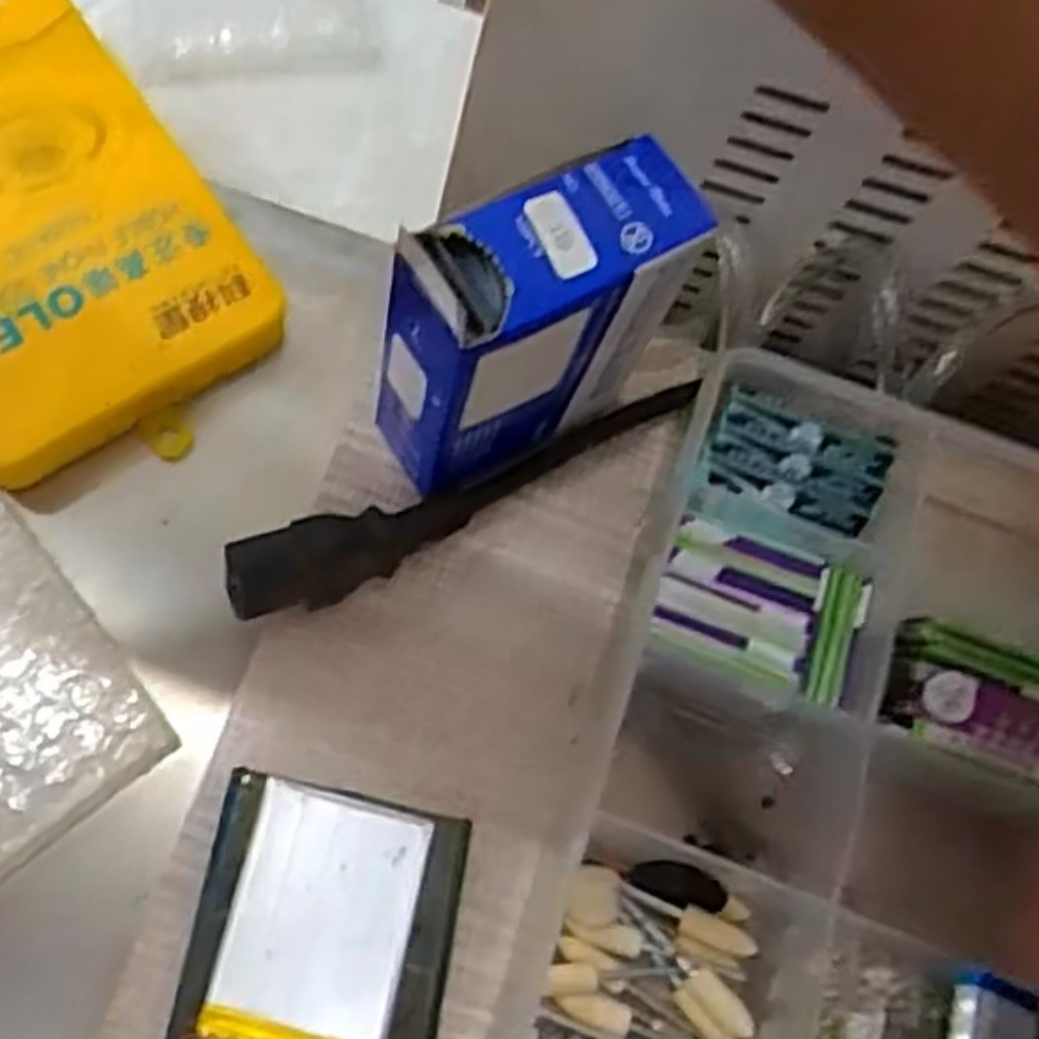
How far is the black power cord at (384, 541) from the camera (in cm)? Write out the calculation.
Endpoints: (225, 570), (690, 404)
Real span ≈ 14.1 cm
Span in pixels = √((690 - 225)² + (570 - 404)²) = 494 px
Focal length ≈ 1080 px
Depth = focal length × real span / span in pixels = 1080 × 14.1 / 494 = 30.8 cm
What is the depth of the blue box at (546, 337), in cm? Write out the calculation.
Endpoints: (376, 397), (716, 225)
Real span ≈ 10.1 cm
Span in pixels = √((716 - 376)² + (397 - 225)²) = 381 px
Depth = focal length × real span / span in pixels = 1080 × 10.1 / 381 = 28.6 cm
